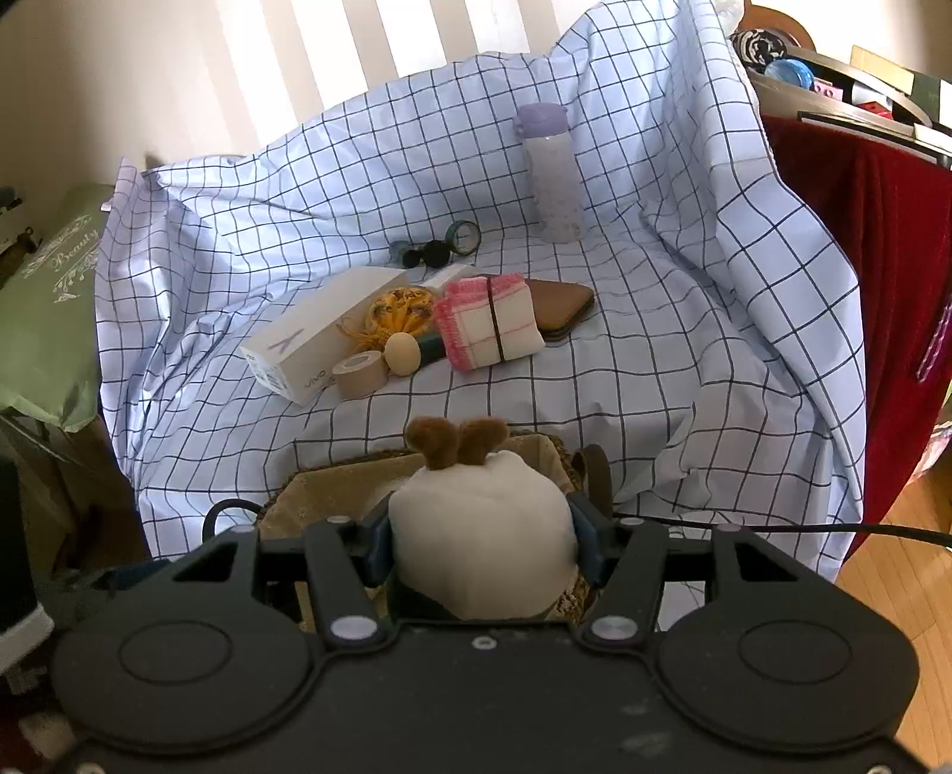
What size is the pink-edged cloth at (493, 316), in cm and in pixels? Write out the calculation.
True size ~ 7.6 cm
Opposite edges: (439, 332), (532, 306)
Size in the image = sqrt((532 - 439)**2 + (332 - 306)**2) = 97 px
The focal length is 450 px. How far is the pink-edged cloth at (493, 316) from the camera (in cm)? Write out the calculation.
Distance from the camera = focal length * true size / size in the image = 450 * 7.6 / 97 = 35.3 cm
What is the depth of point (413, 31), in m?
0.50
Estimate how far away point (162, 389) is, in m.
0.46
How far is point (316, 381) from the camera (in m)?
0.40
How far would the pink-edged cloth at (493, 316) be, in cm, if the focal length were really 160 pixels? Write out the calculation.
Distance from the camera = focal length * true size / size in the image = 160 * 7.6 / 97 = 12.5 cm
